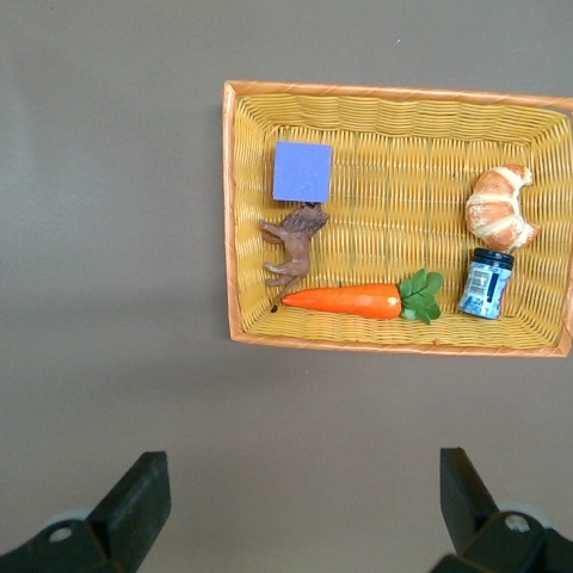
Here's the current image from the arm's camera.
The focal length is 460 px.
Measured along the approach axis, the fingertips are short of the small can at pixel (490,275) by 14.6 in.
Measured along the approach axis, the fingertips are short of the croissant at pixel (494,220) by 14.5 in.
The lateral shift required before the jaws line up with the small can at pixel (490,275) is 7.5 in to the right.
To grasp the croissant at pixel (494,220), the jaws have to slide right.
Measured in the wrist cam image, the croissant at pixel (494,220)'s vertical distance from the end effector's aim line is 3.7 in up.
